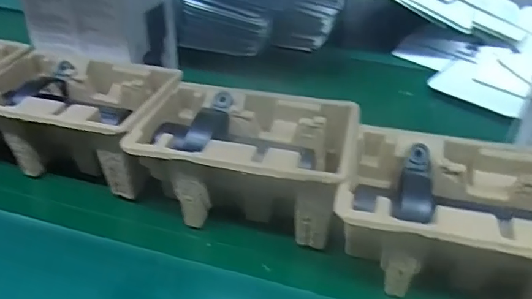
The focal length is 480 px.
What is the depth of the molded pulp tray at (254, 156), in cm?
54.3
